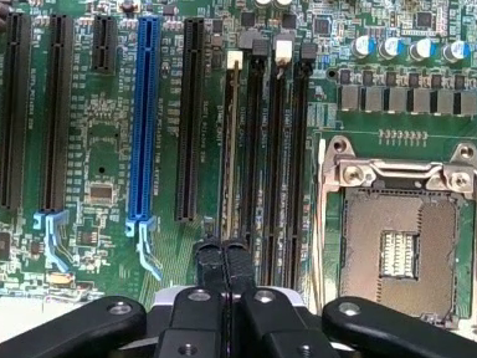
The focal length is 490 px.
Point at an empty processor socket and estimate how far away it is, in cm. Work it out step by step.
Location: (400, 245)
Edges: (346, 250), (451, 255)
Apparent size = √((451 − 346)² + (255 − 250)²) = 105 px
Real size ≈ 4.6 cm
Distance from the camera = focal length × real size ÷ apparent size = 490 × 4.6 ÷ 105 = 21.5 cm
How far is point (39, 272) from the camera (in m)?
0.225
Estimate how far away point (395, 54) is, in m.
0.211
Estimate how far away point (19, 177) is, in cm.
22.3
